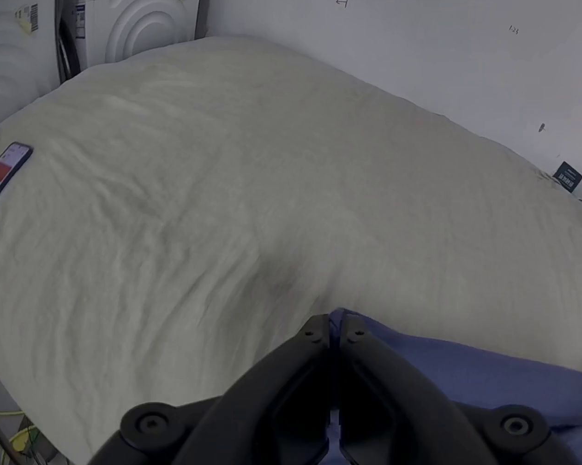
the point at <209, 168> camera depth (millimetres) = 363
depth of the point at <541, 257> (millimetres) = 393
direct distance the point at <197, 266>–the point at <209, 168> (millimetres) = 156
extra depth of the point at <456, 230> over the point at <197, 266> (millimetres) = 113
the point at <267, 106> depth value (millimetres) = 505
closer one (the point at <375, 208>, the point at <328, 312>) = point at <328, 312>
